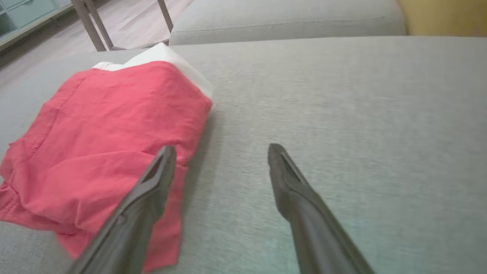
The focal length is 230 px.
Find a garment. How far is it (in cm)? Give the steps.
Position in the image: (128, 111)
Endpoints: (73, 256), (114, 71)
Span in pixels = √((114 - 73)² + (256 - 71)²) = 189 px
True span ≈ 14.9 cm
Depth = focal length · true span / span in pixels = 230 · 14.9 / 189 = 18.1 cm
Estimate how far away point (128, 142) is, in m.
0.159
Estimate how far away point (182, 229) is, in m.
0.167
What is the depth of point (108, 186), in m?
0.138
